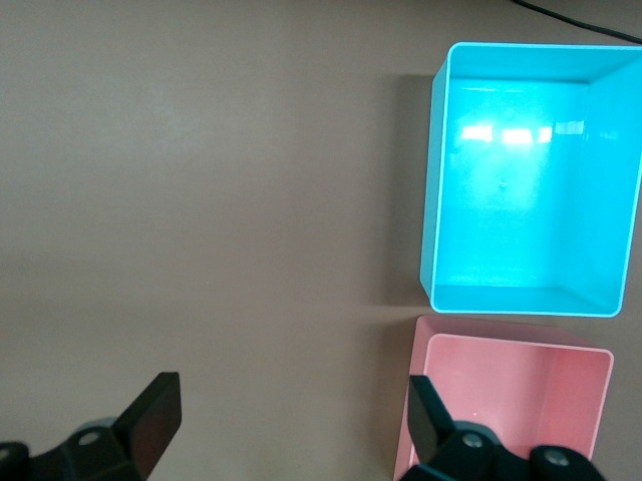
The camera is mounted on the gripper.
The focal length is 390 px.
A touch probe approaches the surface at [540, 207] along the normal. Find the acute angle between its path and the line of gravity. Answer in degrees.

0°

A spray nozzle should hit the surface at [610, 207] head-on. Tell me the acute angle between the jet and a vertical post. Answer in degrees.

90°

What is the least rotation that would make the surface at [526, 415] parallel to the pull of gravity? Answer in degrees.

89°

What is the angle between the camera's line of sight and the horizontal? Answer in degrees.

82°

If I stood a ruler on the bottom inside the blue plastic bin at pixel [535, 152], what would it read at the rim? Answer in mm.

104 mm

